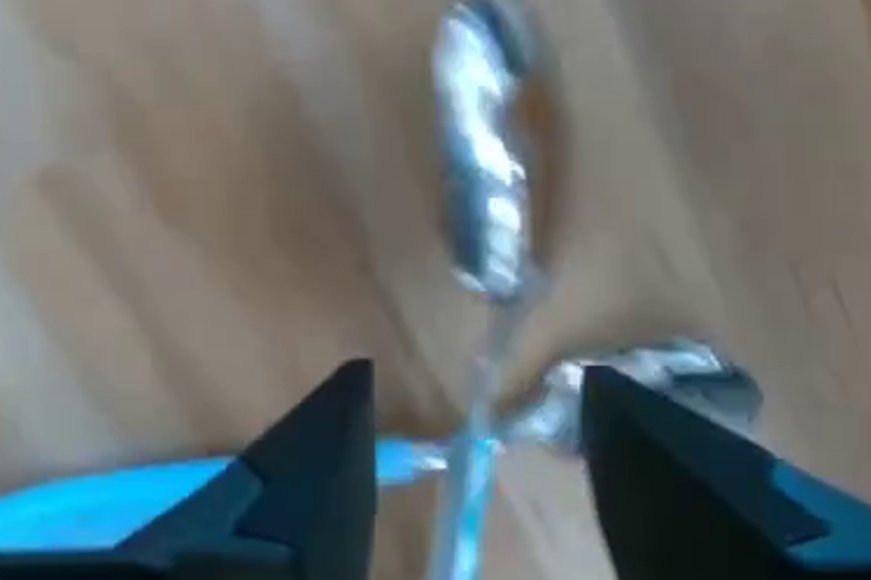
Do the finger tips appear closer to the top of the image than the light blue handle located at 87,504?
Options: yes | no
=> yes
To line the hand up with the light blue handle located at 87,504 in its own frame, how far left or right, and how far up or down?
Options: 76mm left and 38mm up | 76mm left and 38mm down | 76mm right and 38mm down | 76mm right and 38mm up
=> 76mm left and 38mm down
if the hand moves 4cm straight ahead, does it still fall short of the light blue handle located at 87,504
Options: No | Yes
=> No
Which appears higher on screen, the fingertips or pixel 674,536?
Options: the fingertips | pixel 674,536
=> the fingertips
